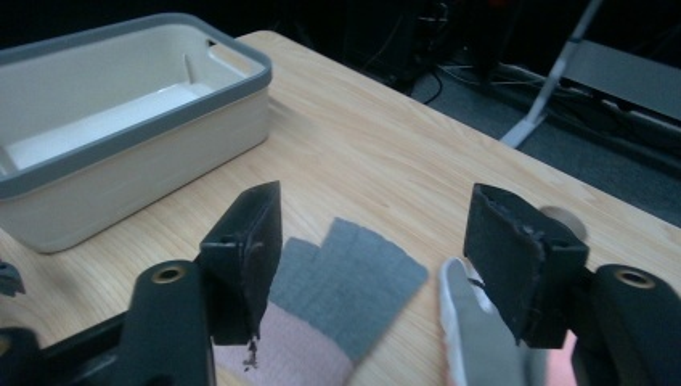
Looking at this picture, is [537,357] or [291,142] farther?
[291,142]

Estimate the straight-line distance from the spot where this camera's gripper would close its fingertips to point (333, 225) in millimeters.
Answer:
207

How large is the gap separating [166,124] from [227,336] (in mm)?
255

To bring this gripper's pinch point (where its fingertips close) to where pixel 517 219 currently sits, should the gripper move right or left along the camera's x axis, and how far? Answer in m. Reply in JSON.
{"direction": "right", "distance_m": 0.030}

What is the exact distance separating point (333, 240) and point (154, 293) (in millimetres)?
247

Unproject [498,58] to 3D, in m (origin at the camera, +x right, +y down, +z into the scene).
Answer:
(0.658, -0.555, 1.440)

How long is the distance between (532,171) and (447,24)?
1.553 meters

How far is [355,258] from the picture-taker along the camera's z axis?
0.955ft

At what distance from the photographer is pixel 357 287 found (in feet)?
0.888

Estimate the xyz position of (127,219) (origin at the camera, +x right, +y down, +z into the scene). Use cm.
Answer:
(-19.2, 2.4, 31.4)

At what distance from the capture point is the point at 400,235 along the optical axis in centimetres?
32.3

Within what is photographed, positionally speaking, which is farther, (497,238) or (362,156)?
(362,156)

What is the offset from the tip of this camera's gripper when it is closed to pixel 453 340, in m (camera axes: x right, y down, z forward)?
(0.068, 0.093, 0.122)

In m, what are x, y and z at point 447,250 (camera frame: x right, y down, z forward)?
(0.097, 0.052, 0.316)

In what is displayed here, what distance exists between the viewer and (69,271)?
0.906ft

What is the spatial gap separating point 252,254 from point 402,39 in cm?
154.4

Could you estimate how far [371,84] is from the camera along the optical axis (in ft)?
1.684

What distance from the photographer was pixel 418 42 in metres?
1.633

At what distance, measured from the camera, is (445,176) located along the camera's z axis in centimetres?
38.5

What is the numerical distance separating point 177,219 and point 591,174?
4.953ft

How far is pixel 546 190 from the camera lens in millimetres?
381

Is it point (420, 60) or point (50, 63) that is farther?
point (420, 60)

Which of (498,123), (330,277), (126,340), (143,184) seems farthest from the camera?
(498,123)

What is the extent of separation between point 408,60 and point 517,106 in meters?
0.568

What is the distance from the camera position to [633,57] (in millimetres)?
1209

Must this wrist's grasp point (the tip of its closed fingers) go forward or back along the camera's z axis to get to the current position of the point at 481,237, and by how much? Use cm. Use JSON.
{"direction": "back", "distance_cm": 2.2}

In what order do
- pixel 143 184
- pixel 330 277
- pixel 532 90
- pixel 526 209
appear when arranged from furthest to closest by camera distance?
1. pixel 532 90
2. pixel 143 184
3. pixel 330 277
4. pixel 526 209
